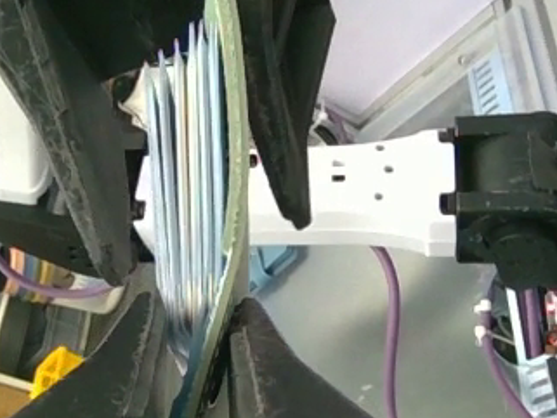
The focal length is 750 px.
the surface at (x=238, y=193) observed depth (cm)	12.6
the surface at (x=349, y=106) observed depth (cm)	85.3
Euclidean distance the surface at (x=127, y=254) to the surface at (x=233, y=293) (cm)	5.8
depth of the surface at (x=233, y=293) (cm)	12.6
